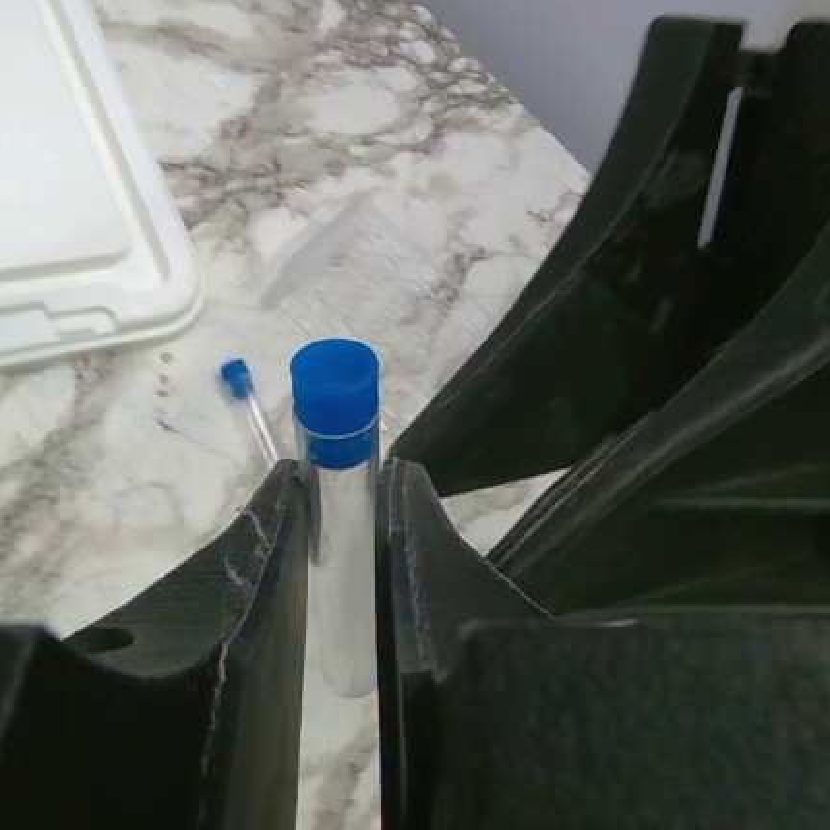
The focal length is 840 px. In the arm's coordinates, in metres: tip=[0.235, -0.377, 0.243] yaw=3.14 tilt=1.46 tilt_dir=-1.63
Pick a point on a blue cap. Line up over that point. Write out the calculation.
Blue cap: at (335, 395)
Where the gripper would land: (106, 712)
Gap right in the image ≈ -0.018 m (measured parallel to the ground, though from here the point appears right of the landing spot)
Gap up in the image ≈ -0.005 m (measured parallel to the ground, though from here the point appears above the landing spot)
Image right, in the arm's axes = (cos(yaw), sin(yaw)) = (cos(3.14), sin(3.14)) = (-1.000, 0.002)
Image up, in the arm's axes = (-sin(yaw), cos(yaw)) = (-0.002, -1.000)
Move = gap right · image right + gap up · image up = -0.018 · (-1.000, 0.002) + (-0.005) · (-0.002, -1.000) = (0.018, 0.005) m
Target = tip + move = (0.235, -0.377) + (0.018, 0.005) = (0.253, -0.372) m
Length of the move = √(0.018² + 0.005²) = 0.019 m
Lined up already (within 0.02 m)? 0.019 < 0.02, so yes
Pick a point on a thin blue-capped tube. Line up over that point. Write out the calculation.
Thin blue-capped tube: at (242, 401)
Where the gripper would land: (106, 712)
Gap right in the image ≈ 0.039 m
Gap up in the image ≈ 0.145 m
Image right, in the arm's axes = (cos(yaw), sin(yaw)) = (cos(3.14), sin(3.14)) = (-1.000, 0.002)
Image up, in the arm's axes = (-sin(yaw), cos(yaw)) = (-0.002, -1.000)
Move = gap right · image right + gap up · image up = 0.039 · (-1.000, 0.002) + 0.145 · (-0.002, -1.000) = (-0.039, -0.145) m
Target = tip + move = (0.235, -0.377) + (-0.039, -0.145) = (0.196, -0.522) m
Length of the move = √((-0.039)² + (-0.145)²) = 0.150 m
Lined up already (within 0.02 m)? 0.150 ≥ 0.02, so no
